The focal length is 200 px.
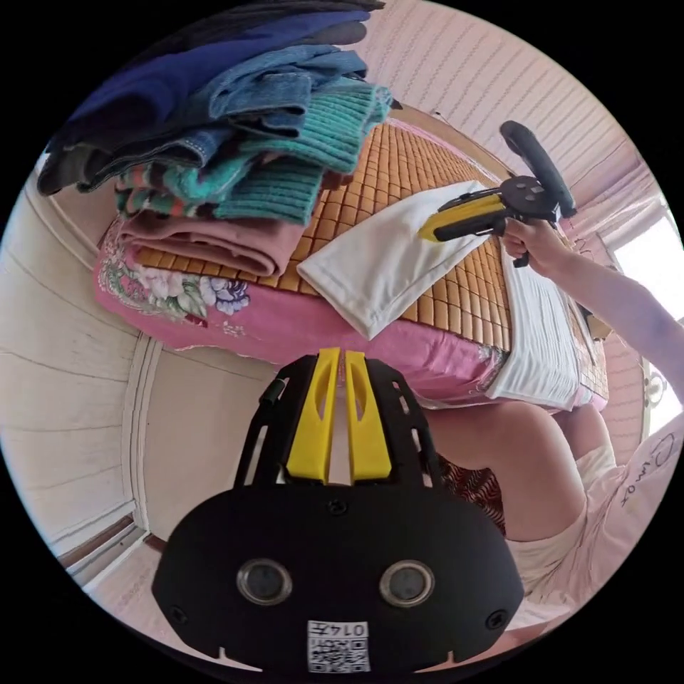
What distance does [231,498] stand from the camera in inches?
1.76

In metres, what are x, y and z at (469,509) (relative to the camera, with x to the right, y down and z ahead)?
(0.038, 0.049, 0.042)

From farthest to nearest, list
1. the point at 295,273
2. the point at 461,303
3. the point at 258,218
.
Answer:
the point at 461,303, the point at 295,273, the point at 258,218

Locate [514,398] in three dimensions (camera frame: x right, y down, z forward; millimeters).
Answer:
(385, 112, 352)

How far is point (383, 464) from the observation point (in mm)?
62

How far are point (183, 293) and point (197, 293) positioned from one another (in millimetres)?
27

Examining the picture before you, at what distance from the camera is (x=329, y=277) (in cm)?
24.9

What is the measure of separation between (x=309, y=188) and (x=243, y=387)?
75.9 centimetres

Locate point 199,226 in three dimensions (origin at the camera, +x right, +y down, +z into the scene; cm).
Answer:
(-16.3, -13.7, 16.3)

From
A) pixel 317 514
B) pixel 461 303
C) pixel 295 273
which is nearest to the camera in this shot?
pixel 317 514

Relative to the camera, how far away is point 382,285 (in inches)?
10.52

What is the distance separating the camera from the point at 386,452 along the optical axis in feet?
0.216

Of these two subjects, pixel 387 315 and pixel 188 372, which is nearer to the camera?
pixel 387 315

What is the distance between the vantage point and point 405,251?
291 millimetres

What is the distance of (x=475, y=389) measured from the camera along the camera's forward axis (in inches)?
14.05

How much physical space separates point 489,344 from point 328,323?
10.94 inches

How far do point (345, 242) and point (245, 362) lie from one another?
66.5cm

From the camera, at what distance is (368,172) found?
1.093ft

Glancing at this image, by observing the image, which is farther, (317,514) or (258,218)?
(258,218)

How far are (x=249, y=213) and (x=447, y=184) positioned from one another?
1.850 feet

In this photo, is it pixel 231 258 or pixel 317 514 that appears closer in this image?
pixel 317 514

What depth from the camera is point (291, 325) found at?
26.7 centimetres

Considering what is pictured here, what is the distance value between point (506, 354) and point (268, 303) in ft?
1.354
